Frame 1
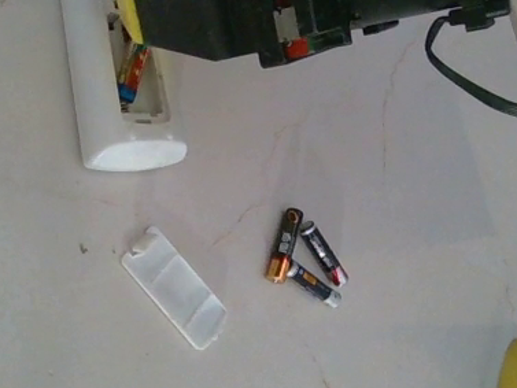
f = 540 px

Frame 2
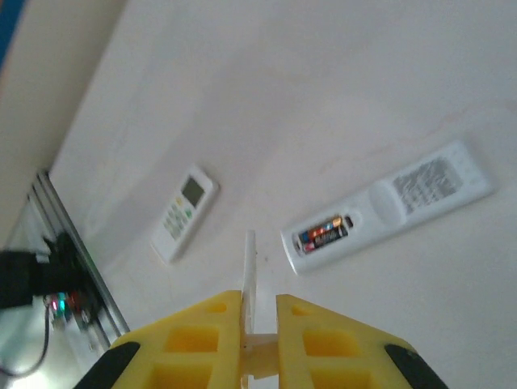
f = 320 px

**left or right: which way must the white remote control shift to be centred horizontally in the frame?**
left

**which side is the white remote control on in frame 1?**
left

